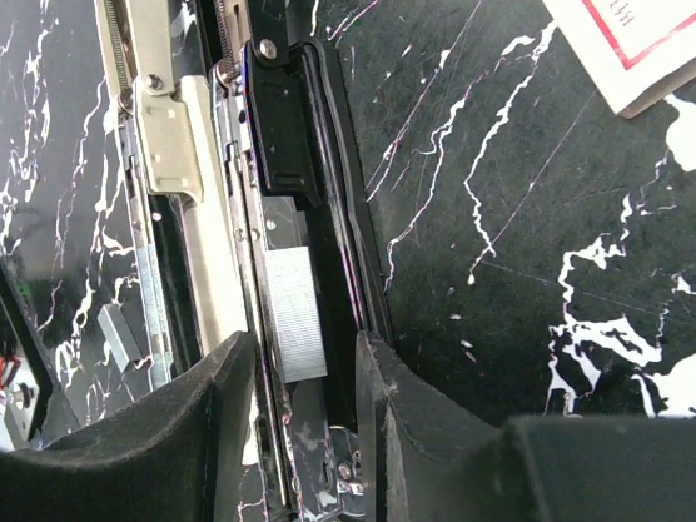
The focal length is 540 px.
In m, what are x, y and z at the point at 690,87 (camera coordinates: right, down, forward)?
(0.068, -0.034, 0.110)

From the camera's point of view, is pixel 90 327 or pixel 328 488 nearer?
pixel 328 488

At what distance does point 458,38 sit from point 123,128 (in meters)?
0.133

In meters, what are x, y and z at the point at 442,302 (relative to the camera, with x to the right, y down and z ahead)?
(0.026, 0.012, 0.152)

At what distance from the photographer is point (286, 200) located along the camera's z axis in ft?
0.512

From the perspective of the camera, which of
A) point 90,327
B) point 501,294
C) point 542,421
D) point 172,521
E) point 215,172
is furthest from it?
point 90,327

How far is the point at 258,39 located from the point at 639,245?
11.3 centimetres

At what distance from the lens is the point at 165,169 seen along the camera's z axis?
0.197 metres

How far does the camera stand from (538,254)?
133 millimetres

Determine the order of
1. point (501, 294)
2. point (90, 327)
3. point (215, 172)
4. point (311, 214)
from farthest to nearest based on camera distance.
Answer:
point (90, 327) → point (215, 172) → point (311, 214) → point (501, 294)

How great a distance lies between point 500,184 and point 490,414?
2.38 inches

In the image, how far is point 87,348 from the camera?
0.315m

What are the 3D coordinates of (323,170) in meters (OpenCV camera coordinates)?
(-0.007, -0.027, 0.163)

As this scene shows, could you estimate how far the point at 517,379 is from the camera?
139 millimetres

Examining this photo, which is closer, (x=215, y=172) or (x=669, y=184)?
(x=669, y=184)

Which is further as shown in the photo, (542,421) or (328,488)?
(328,488)

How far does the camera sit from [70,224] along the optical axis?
1.031ft

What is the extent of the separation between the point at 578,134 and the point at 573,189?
12 mm

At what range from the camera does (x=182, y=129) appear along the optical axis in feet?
0.676

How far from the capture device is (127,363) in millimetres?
266

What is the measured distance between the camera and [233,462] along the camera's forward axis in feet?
0.384

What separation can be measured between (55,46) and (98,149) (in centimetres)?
7.8

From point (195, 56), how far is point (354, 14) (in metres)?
0.084
